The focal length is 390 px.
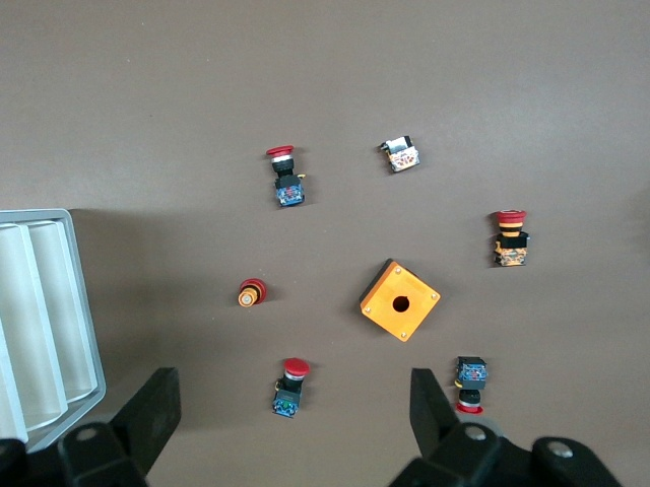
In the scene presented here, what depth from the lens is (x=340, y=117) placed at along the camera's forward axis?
533mm

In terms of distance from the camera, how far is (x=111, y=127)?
538 mm

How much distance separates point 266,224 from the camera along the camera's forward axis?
21.81 inches

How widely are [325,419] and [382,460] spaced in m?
0.110

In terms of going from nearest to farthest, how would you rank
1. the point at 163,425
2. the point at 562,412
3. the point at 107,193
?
the point at 163,425, the point at 107,193, the point at 562,412

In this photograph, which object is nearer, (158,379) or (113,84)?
(158,379)

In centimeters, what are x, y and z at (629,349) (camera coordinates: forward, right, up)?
(57.4, 44.3, -15.0)

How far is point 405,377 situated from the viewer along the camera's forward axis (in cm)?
58.3

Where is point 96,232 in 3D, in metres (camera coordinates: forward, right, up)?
(0.558, -0.330, 0.022)

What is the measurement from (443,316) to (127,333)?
1.523 ft

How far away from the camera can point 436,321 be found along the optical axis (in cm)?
57.1

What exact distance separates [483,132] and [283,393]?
45.7cm

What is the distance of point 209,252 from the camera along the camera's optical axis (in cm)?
56.0

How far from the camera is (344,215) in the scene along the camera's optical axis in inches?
21.69

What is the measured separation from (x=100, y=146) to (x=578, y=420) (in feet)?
2.638

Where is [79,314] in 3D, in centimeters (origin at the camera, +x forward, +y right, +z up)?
(54.7, -34.8, -9.3)

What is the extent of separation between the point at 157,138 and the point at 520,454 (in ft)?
1.837

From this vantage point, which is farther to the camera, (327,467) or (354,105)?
(327,467)

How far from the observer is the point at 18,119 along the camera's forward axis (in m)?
0.538

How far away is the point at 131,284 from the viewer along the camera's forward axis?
1.864 feet

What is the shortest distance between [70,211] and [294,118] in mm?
344

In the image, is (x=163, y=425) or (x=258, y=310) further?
(x=258, y=310)

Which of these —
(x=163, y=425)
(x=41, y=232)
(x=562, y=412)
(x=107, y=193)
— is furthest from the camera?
(x=562, y=412)
